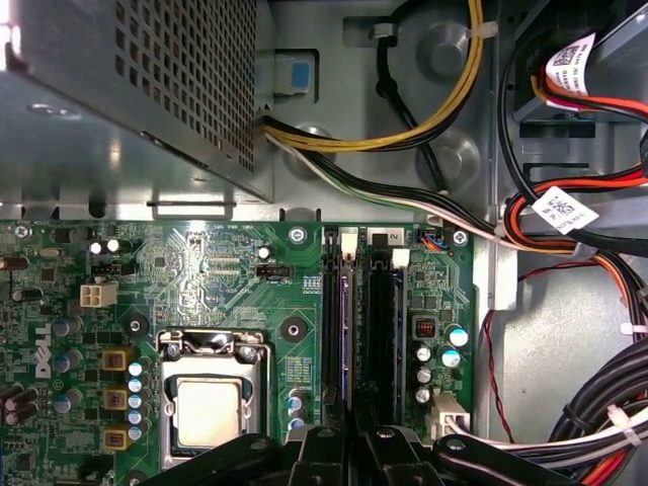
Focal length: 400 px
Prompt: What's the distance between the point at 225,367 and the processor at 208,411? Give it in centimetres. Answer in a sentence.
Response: I'd say 2.2 centimetres.

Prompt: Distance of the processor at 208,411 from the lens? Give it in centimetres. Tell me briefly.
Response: Somewhere near 18.0 centimetres.

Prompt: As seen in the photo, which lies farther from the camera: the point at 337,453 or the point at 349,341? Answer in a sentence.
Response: The point at 349,341 is more distant.

